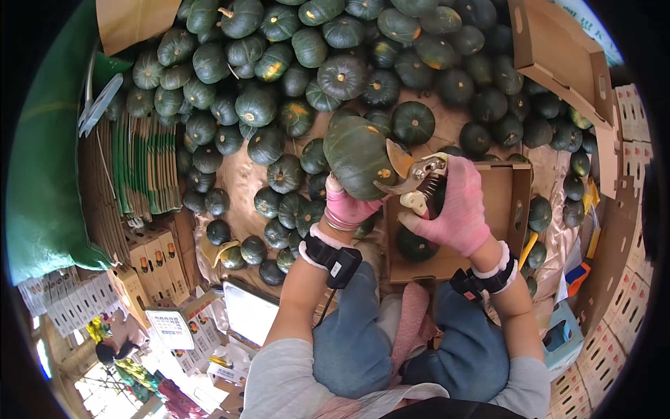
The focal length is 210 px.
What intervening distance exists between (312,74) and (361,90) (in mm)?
139

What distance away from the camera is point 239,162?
2.068 ft

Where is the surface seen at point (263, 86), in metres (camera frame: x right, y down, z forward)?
(-0.175, -0.332, 0.474)

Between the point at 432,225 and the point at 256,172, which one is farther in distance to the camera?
the point at 256,172

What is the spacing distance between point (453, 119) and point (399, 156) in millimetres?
373

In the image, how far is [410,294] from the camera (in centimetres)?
47.5

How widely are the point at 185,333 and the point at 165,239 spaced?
0.344m

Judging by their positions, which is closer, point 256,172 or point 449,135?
point 449,135

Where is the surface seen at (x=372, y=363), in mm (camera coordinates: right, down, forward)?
(56, 201, 228)

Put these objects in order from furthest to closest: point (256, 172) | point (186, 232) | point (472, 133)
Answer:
1. point (186, 232)
2. point (256, 172)
3. point (472, 133)

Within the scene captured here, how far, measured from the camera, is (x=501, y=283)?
22.1cm

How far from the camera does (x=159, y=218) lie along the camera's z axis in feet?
2.080

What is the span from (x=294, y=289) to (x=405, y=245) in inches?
10.19

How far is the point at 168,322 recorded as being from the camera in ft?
1.554

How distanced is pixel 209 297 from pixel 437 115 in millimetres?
993

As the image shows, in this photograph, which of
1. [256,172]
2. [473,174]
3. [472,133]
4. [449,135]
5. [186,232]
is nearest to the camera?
[473,174]

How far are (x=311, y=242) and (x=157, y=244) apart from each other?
2.056 ft

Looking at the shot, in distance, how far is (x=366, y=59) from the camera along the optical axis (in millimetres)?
417

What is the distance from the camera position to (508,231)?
1.343ft

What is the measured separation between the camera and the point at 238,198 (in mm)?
661

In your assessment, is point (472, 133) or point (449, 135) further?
point (449, 135)

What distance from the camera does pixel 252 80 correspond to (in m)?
0.476

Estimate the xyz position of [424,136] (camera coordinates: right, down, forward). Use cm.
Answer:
(21.4, -17.2, 43.2)
